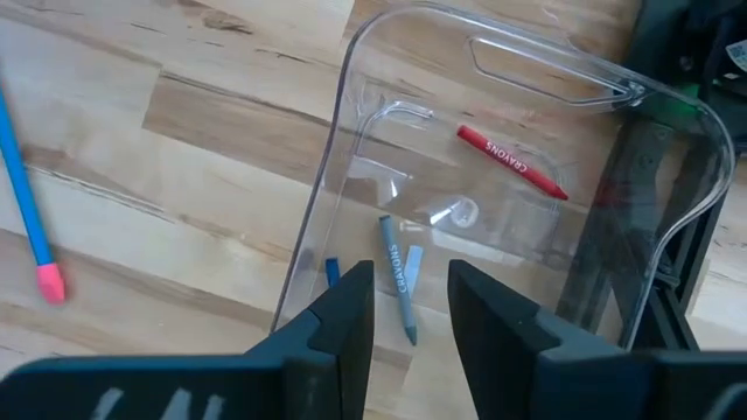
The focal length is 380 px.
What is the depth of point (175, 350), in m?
0.249
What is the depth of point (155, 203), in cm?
24.4
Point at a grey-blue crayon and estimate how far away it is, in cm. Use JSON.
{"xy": [385, 221], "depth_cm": 25.5}
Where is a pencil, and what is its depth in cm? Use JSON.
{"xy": [50, 281], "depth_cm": 23.2}
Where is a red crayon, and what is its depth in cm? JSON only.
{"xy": [494, 151], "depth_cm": 25.3}
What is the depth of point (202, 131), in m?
0.245
